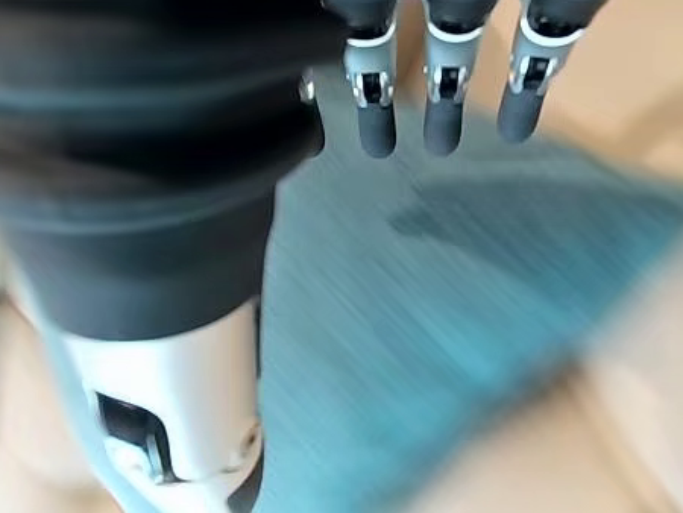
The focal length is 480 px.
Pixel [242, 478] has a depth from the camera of three inches.
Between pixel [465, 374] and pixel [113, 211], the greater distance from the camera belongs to pixel [465, 374].
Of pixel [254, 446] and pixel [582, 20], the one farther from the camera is pixel [582, 20].
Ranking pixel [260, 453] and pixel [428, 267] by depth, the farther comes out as pixel [428, 267].
